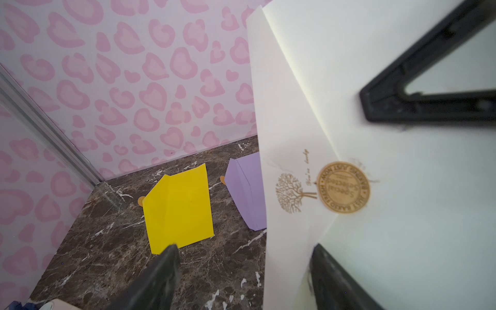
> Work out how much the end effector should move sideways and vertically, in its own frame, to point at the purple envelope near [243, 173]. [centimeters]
right 0.3cm, down 16.6cm
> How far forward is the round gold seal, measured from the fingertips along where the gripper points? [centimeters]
0.5cm
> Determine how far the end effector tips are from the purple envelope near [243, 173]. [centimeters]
37.1cm
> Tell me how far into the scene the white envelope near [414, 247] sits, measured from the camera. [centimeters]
6.6cm
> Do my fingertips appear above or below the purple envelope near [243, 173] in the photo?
below
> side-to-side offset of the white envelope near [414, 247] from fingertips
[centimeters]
right 6.6cm
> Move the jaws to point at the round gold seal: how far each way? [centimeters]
right 4.8cm, up 3.8cm
